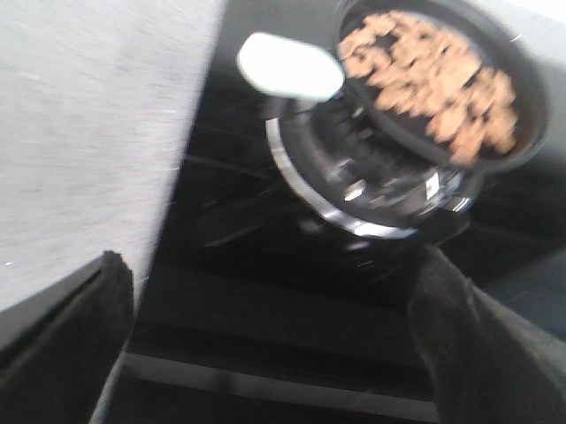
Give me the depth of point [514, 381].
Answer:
About 70 millimeters.
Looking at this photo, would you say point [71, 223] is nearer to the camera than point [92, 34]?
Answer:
Yes.
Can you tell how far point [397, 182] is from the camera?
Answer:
About 316 millimeters.
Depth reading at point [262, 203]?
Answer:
About 308 millimeters.
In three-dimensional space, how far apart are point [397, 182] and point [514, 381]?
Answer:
About 253 millimeters.
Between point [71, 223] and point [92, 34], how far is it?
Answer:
About 160 millimeters.
